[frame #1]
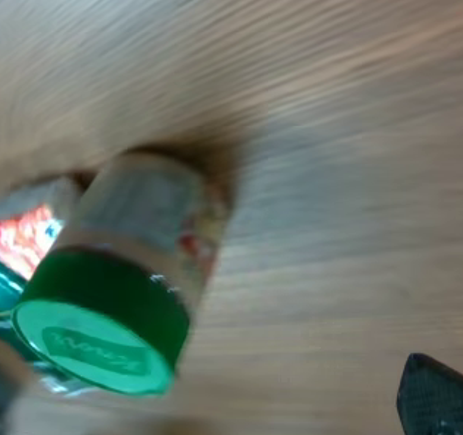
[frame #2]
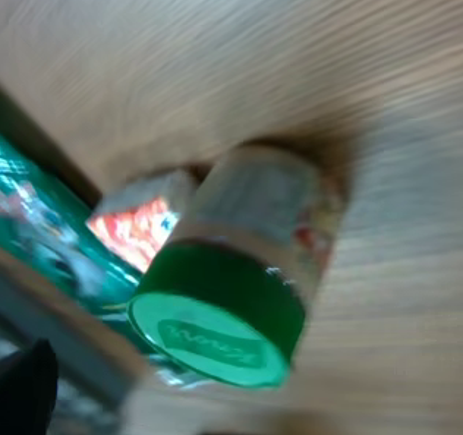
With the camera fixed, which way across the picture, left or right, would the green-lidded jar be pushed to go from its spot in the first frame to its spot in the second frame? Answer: right
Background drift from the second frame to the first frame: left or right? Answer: left
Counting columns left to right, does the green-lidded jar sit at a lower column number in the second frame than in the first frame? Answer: no
